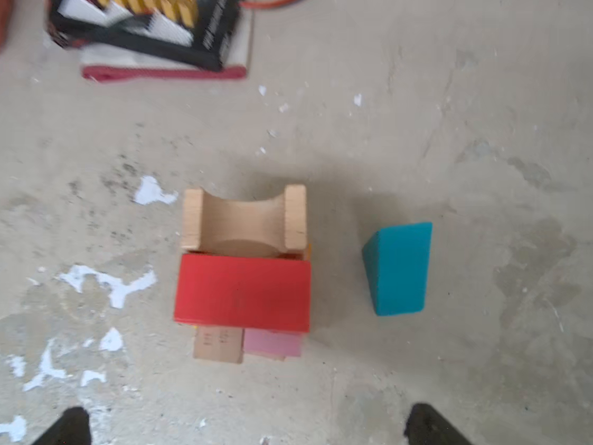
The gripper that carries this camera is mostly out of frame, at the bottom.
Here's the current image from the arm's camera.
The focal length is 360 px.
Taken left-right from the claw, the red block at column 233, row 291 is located 0.3 cm left.
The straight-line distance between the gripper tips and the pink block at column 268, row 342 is 8.5 cm.
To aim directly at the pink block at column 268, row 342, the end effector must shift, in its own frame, down.
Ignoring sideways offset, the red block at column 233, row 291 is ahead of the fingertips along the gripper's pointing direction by 6.7 cm.
